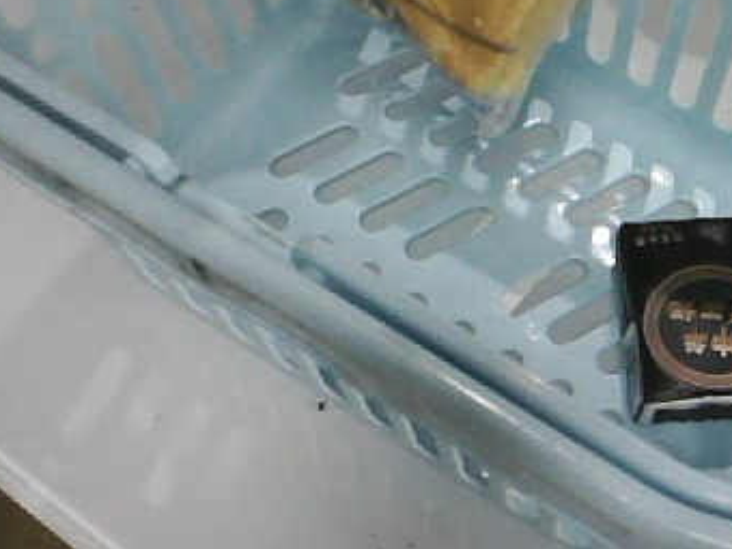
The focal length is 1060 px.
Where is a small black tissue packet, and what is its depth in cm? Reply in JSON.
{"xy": [702, 313], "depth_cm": 38.1}
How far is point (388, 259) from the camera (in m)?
0.41
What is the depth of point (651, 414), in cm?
37.8
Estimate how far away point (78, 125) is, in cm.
22.5
